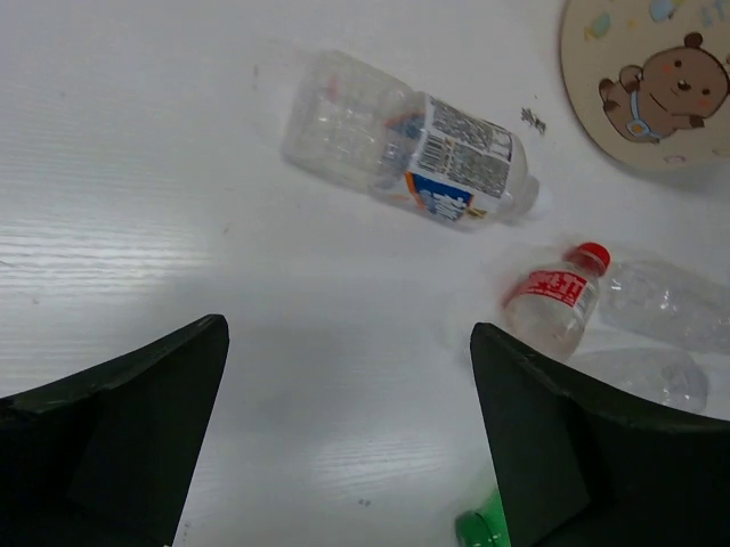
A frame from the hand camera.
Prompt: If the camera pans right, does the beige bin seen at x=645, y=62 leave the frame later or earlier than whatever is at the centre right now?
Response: Later

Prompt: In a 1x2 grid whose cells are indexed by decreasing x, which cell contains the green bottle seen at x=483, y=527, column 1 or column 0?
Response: Column 0

